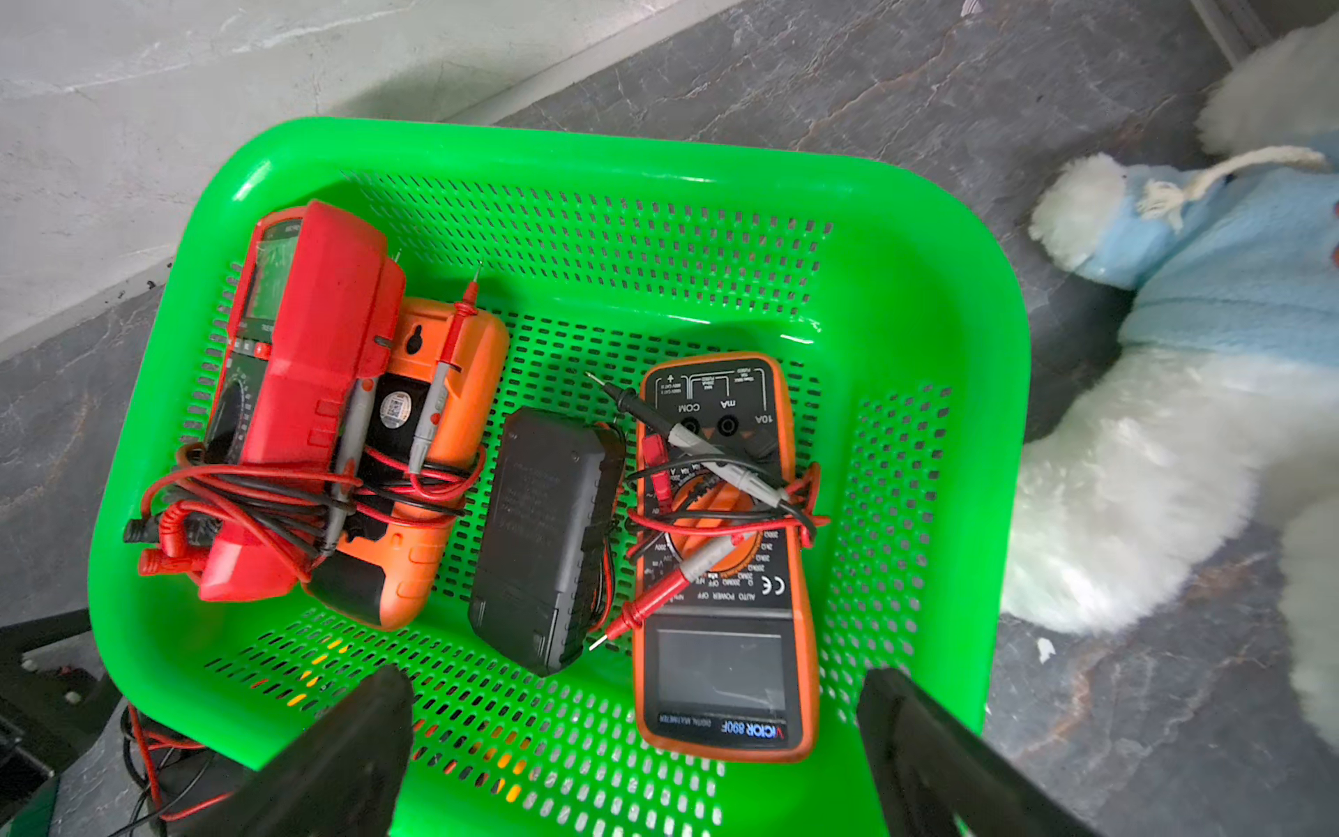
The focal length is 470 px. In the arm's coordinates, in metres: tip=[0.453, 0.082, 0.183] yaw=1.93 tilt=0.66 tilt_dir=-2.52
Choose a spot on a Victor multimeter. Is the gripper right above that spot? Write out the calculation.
Victor multimeter: at (722, 649)
Spot straight below the gripper: (700, 587)
Offset right in the image ≈ 0.010 m
Offset up in the image ≈ -0.024 m
Image right, in the arm's axes = (cos(yaw), sin(yaw)) = (cos(1.93), sin(1.93)) = (-0.352, 0.936)
Image up, in the arm's axes = (-sin(yaw), cos(yaw)) = (-0.936, -0.352)
Move = offset right × image right + offset up × image up = 0.010 × (-0.352, 0.936) + (-0.024) × (-0.936, -0.352) = (0.019, 0.018) m
Target = tip + move = (0.453, 0.082) + (0.019, 0.018) = (0.472, 0.100) m
Length of the move = √(0.019² + 0.018²) = 0.026 m
Lined up (within 0.02 m)? 0.026 ≥ 0.02, so no
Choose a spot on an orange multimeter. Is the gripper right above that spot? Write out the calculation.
Orange multimeter: at (374, 579)
Spot straight below the gripper: (700, 587)
Offset right in the image ≈ -0.166 m
Offset up in the image ≈ -0.003 m
Image right, in the arm's axes = (cos(yaw), sin(yaw)) = (cos(1.93), sin(1.93)) = (-0.352, 0.936)
Image up, in the arm's axes = (-sin(yaw), cos(yaw)) = (-0.936, -0.352)
Move = offset right × image right + offset up × image up = -0.166 × (-0.352, 0.936) + (-0.003) × (-0.936, -0.352) = (0.061, -0.154) m
Target = tip + move = (0.453, 0.082) + (0.061, -0.154) = (0.514, -0.072) m
Length of the move = √(0.061² + (-0.154)²) = 0.166 m
Lined up (within 0.02 m)? 0.166 ≥ 0.02, so no
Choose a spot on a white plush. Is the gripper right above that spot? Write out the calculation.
White plush: at (1197, 443)
Spot straight below the gripper: (700, 587)
Offset right in the image ≈ 0.186 m
Offset up in the image ≈ 0.057 m
Image right, in the arm's axes = (cos(yaw), sin(yaw)) = (cos(1.93), sin(1.93)) = (-0.352, 0.936)
Image up, in the arm's axes = (-sin(yaw), cos(yaw)) = (-0.936, -0.352)
Move = offset right × image right + offset up × image up = 0.186 × (-0.352, 0.936) + 0.057 × (-0.936, -0.352) = (-0.119, 0.154) m
Target = tip + move = (0.453, 0.082) + (-0.119, 0.154) = (0.334, 0.236) m
Length of the move = √((-0.119)² + 0.154²) = 0.195 m
Lined up (within 0.02 m)? 0.195 ≥ 0.02, so no
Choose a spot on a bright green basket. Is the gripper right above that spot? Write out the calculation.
Bright green basket: at (653, 251)
Spot straight below the gripper: (700, 587)
Offset right in the image ≈ -0.021 m
Offset up in the image ≈ 0.150 m
Image right, in the arm's axes = (cos(yaw), sin(yaw)) = (cos(1.93), sin(1.93)) = (-0.352, 0.936)
Image up, in the arm's axes = (-sin(yaw), cos(yaw)) = (-0.936, -0.352)
Move = offset right × image right + offset up × image up = -0.021 × (-0.352, 0.936) + 0.150 × (-0.936, -0.352) = (-0.133, -0.072) m
Target = tip + move = (0.453, 0.082) + (-0.133, -0.072) = (0.320, 0.010) m
Length of the move = √((-0.133)² + (-0.072)²) = 0.151 m
Lined up (within 0.02 m)? 0.151 ≥ 0.02, so no
